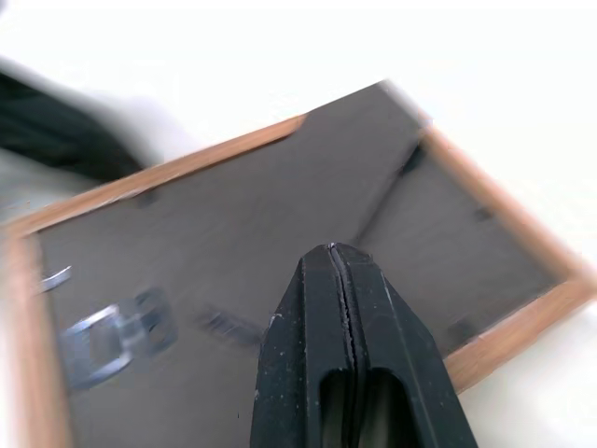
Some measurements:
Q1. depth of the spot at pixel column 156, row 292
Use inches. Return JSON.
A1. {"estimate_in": 5}

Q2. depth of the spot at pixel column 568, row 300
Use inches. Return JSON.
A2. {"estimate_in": 5}

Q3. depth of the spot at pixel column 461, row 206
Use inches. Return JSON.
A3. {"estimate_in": 6}

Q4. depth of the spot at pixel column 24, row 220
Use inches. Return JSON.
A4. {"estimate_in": 6}

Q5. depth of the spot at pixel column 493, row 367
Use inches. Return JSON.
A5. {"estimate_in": 4}

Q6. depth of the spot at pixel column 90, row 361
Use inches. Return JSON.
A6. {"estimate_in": 4}

